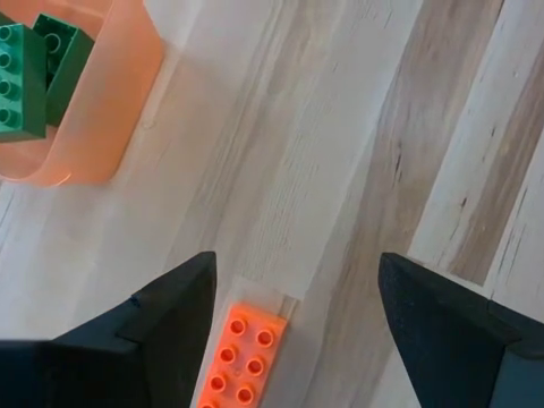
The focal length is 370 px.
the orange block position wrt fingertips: 27mm left / 93mm down / 64mm forward
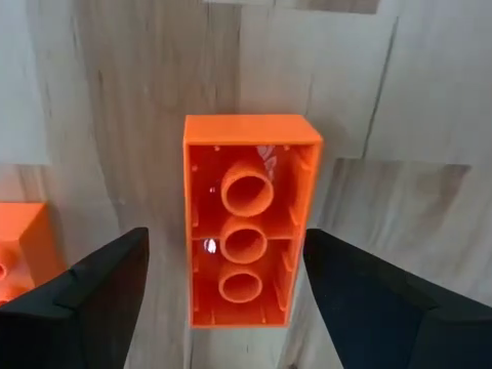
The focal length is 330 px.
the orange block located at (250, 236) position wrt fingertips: 3mm right / 11mm up / 14mm back
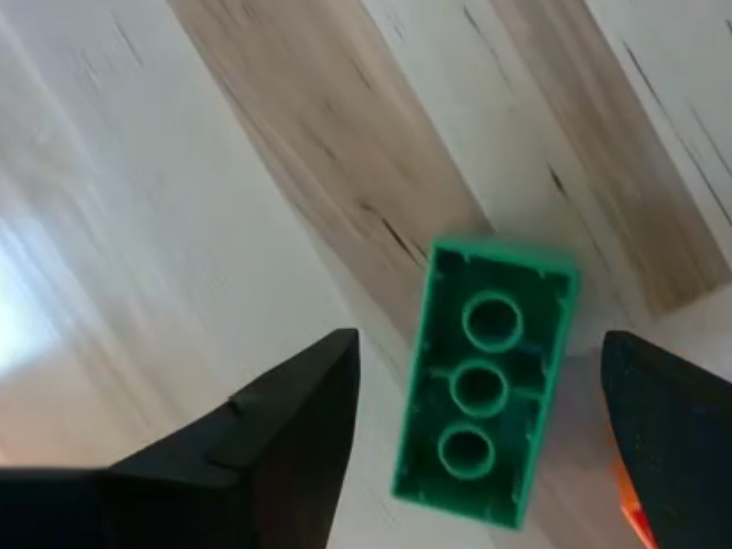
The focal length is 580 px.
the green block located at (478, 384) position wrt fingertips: 1mm left / 15mm down / 15mm forward
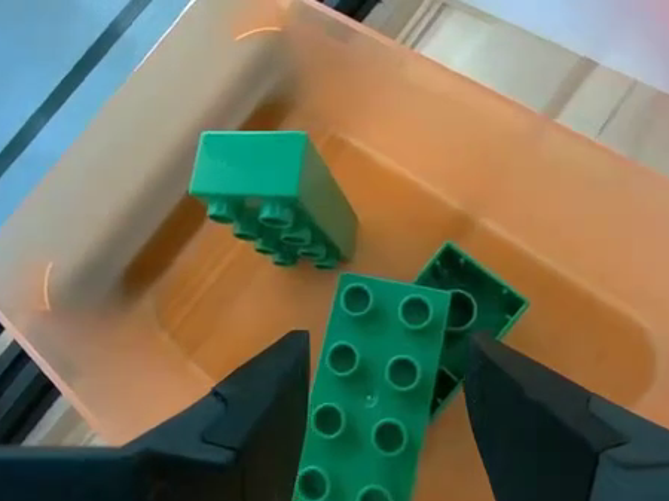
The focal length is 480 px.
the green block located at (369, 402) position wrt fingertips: 5mm left / 17mm down / 7mm forward
